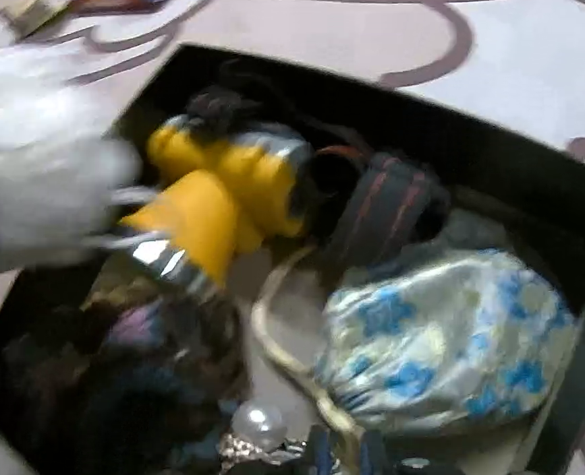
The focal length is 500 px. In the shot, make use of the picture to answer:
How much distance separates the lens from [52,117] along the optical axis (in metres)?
0.096

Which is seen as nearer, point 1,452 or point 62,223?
point 62,223

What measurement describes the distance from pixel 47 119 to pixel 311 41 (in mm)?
220

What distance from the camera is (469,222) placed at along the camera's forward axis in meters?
0.189

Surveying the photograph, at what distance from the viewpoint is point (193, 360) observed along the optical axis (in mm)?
164

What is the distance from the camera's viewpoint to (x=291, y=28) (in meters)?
0.295

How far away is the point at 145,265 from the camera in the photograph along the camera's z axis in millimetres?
176

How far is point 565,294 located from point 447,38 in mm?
167

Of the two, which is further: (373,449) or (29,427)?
(29,427)

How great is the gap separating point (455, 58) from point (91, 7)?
0.291 m

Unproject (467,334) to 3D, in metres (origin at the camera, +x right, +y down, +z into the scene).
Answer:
(0.059, 0.032, 0.160)

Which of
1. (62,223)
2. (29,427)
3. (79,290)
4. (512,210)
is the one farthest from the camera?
(79,290)

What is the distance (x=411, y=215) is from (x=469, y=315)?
40 millimetres

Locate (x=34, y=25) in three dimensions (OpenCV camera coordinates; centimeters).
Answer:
(-23.1, -19.6, 37.9)

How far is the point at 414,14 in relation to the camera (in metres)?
0.279

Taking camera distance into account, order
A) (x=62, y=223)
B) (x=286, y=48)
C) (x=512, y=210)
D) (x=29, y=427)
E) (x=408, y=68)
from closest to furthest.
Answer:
(x=62, y=223) < (x=29, y=427) < (x=512, y=210) < (x=408, y=68) < (x=286, y=48)

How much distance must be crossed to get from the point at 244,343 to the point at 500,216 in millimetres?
118

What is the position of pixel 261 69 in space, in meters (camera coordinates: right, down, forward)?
(-0.013, -0.067, 0.193)

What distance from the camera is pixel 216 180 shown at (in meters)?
0.195

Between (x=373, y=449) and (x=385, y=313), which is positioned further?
(x=385, y=313)

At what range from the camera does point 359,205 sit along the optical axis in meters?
0.171

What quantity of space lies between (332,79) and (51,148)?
114mm

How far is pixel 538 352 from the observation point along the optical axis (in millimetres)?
156
